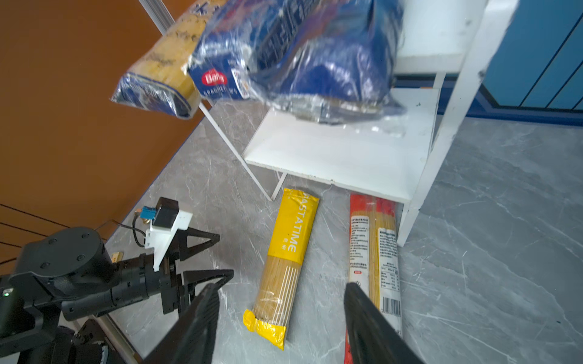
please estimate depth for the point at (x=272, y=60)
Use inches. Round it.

Around 6 in.

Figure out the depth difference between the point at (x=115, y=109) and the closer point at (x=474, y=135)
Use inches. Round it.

That's about 7 in.

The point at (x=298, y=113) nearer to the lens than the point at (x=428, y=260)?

yes

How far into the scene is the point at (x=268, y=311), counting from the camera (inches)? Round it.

Around 14 in.

